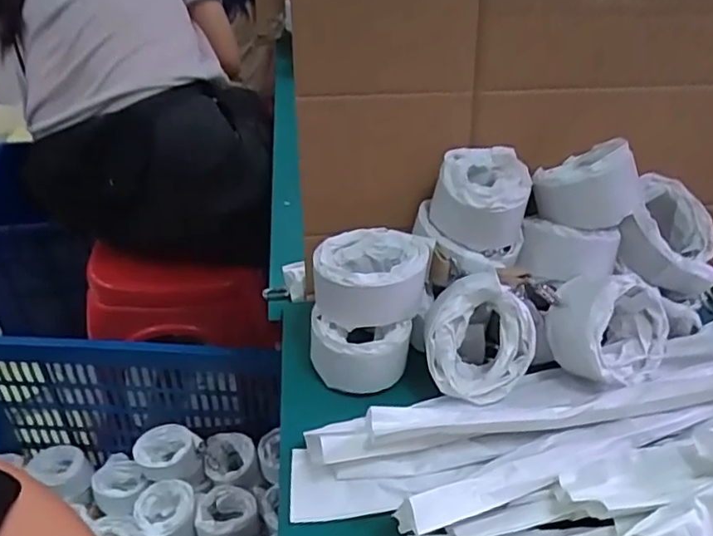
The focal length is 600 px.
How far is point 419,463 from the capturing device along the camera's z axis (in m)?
0.438

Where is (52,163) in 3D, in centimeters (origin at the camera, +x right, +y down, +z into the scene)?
(-54.7, -18.8, 109.0)

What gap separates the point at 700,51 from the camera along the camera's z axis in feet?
1.834

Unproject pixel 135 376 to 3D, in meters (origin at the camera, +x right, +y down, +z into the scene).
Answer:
(-0.386, 0.190, 1.051)

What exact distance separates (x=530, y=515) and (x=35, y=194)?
1172 mm

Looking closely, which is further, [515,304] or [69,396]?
[69,396]

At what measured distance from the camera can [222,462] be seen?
107.6cm

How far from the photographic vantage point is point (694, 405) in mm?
456

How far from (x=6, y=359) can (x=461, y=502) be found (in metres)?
0.946

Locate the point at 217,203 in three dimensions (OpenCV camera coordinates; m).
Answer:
(-0.247, -0.115, 1.066)

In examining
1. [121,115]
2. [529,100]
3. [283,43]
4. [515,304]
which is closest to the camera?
[515,304]

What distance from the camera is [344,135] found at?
644 mm

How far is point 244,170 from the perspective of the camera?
3.399ft

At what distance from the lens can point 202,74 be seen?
103.5cm

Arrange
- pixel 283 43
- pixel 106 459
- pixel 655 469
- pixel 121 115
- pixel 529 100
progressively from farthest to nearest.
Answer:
pixel 283 43 > pixel 106 459 > pixel 121 115 > pixel 529 100 > pixel 655 469

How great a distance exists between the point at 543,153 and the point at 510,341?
0.258 metres

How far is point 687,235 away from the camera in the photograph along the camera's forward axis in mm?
566

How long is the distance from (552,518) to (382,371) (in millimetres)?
178

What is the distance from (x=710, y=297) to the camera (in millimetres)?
581

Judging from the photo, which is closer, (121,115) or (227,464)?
(121,115)

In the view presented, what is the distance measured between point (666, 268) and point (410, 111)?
0.289 meters

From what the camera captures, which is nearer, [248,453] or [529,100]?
[529,100]

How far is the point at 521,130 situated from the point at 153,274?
0.706 meters
